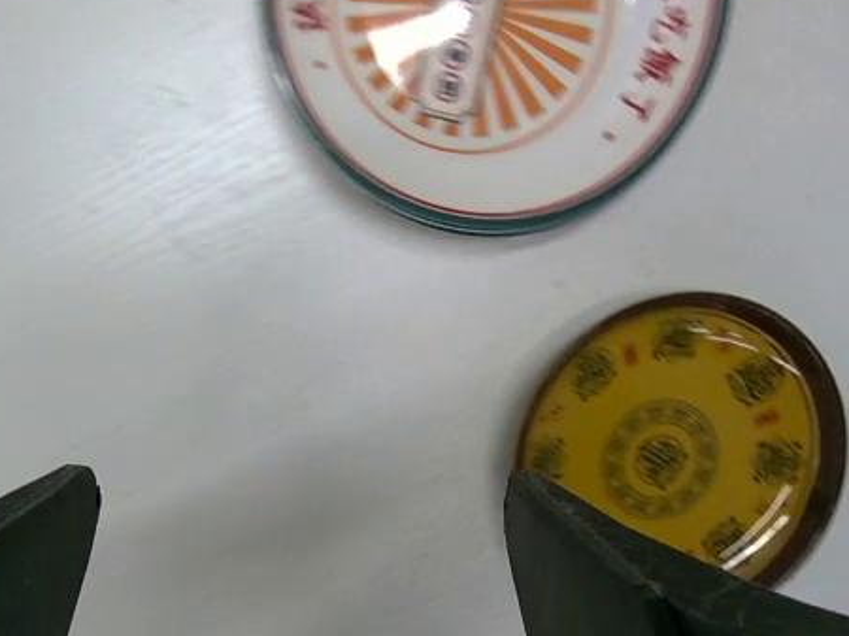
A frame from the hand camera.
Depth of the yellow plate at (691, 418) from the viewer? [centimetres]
32.6
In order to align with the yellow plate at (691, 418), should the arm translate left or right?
right
